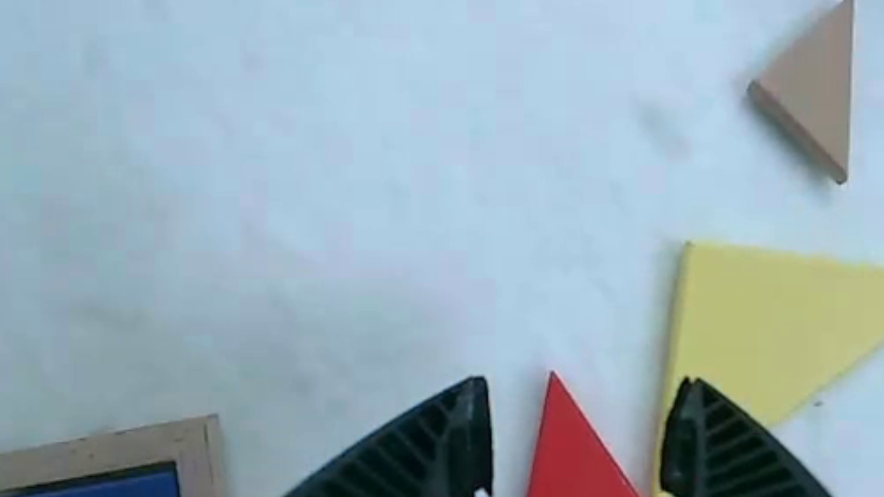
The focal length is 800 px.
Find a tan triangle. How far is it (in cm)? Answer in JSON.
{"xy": [810, 93], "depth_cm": 19.9}
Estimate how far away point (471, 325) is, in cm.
20.8
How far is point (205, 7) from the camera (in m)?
0.214
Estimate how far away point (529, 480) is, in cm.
19.9
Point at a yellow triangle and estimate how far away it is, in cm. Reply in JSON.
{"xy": [780, 323], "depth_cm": 19.7}
